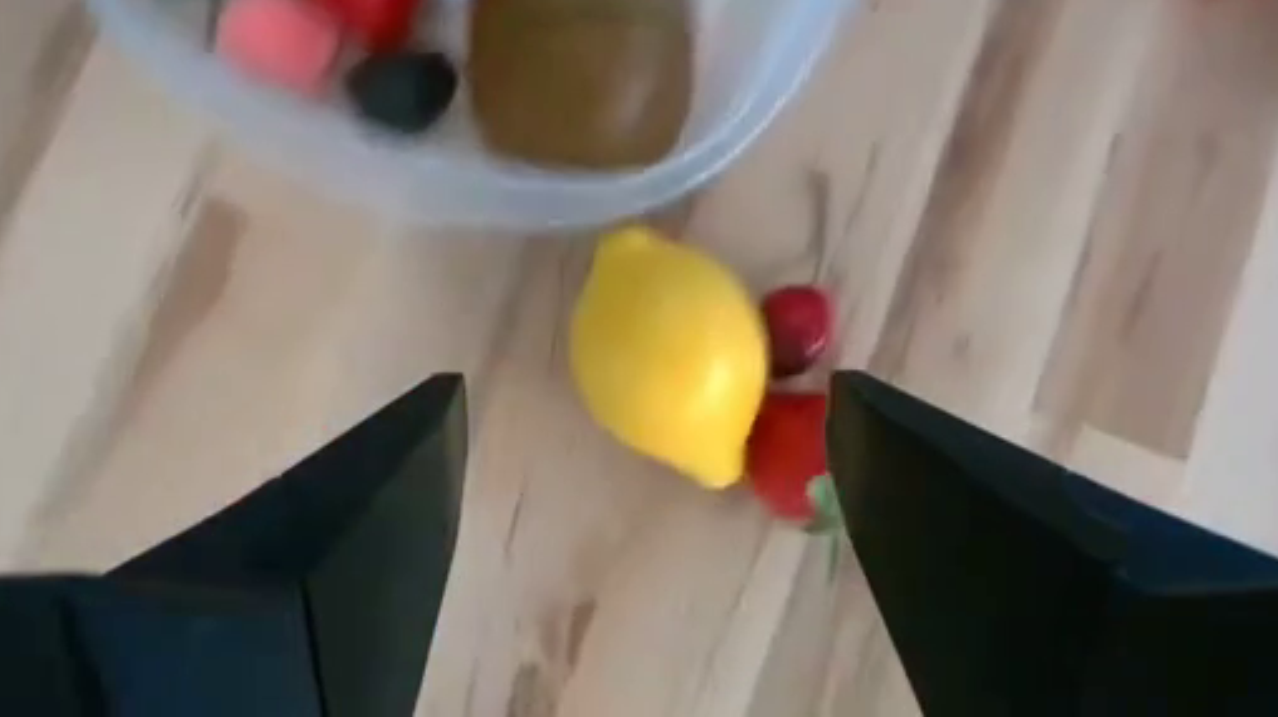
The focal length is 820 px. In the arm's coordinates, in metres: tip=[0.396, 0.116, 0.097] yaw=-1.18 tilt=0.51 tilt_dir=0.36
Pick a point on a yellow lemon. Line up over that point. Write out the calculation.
Yellow lemon: at (667, 358)
Spot straight below the gripper: (624, 402)
Error right in the picture: about 0.008 m
Error up in the picture: about 0.009 m
Picture right, in the arm's axes = (cos(yaw), sin(yaw)) = (cos(-1.18), sin(-1.18)) = (0.381, -0.925)
Picture up, in the arm's axes = (-sin(yaw), cos(yaw)) = (0.925, 0.381)
Move = error right * picture right + error up * picture up = 0.008 * (0.381, -0.925) + 0.009 * (0.925, 0.381) = (0.011, -0.004) m
Goal = tip + move = (0.396, 0.116) + (0.011, -0.004) = (0.407, 0.112) m
Length of the move = sqrt(0.011^2 + (-0.004)^2) = 0.012 m
Lined up already (within 0.02 m)? 0.012 < 0.02, so yes
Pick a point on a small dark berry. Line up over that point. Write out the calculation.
Small dark berry: at (403, 89)
Spot straight below the gripper: (624, 402)
Error right in the picture: about -0.050 m
Error up in the picture: about 0.070 m
Picture right, in the arm's axes = (cos(yaw), sin(yaw)) = (cos(-1.18), sin(-1.18)) = (0.381, -0.925)
Picture up, in the arm's axes = (-sin(yaw), cos(yaw)) = (0.925, 0.381)
Move = error right * picture right + error up * picture up = -0.050 * (0.381, -0.925) + 0.070 * (0.925, 0.381) = (0.046, 0.073) m
Goal = tip + move = (0.396, 0.116) + (0.046, 0.073) = (0.442, 0.189) m
Length of the move = sqrt(0.046^2 + 0.073^2) = 0.086 m
Lined up already (within 0.02 m)? 0.086 >= 0.02, so no
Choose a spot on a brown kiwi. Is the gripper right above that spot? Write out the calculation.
Brown kiwi: at (579, 33)
Spot straight below the gripper: (624, 402)
Error right in the picture: about -0.010 m
Error up in the picture: about 0.073 m
Picture right, in the arm's axes = (cos(yaw), sin(yaw)) = (cos(-1.18), sin(-1.18)) = (0.381, -0.925)
Picture up, in the arm's axes = (-sin(yaw), cos(yaw)) = (0.925, 0.381)
Move = error right * picture right + error up * picture up = -0.010 * (0.381, -0.925) + 0.073 * (0.925, 0.381) = (0.064, 0.037) m
Goal = tip + move = (0.396, 0.116) + (0.064, 0.037) = (0.460, 0.153) m
Length of the move = sqrt(0.064^2 + 0.037^2) = 0.074 m
Lined up (within 0.02 m)? 0.074 >= 0.02, so no
